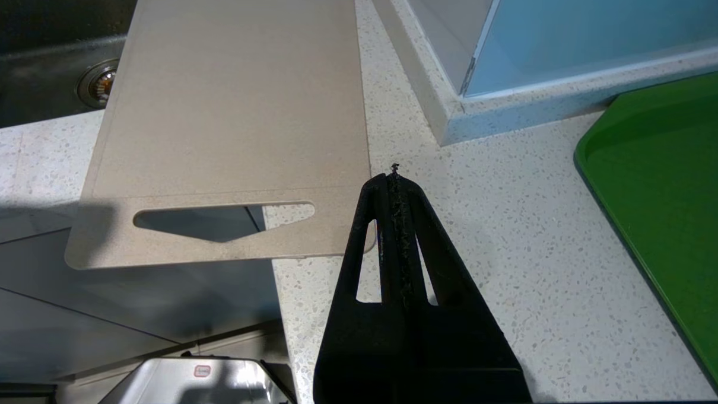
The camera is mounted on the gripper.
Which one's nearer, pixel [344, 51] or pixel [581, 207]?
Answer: pixel [581, 207]
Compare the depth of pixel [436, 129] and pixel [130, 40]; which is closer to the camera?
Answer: pixel [436, 129]
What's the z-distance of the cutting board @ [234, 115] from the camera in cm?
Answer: 37.4
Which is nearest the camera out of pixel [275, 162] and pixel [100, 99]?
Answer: pixel [275, 162]
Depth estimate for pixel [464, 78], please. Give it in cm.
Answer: 31.7
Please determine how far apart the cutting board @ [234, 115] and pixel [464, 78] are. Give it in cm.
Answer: 21.7
